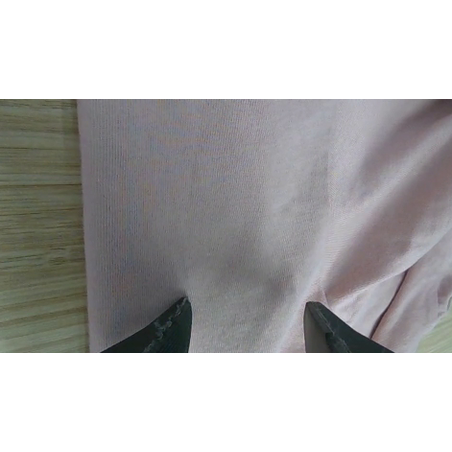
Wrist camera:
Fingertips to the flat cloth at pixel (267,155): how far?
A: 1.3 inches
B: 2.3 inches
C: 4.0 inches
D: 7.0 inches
B
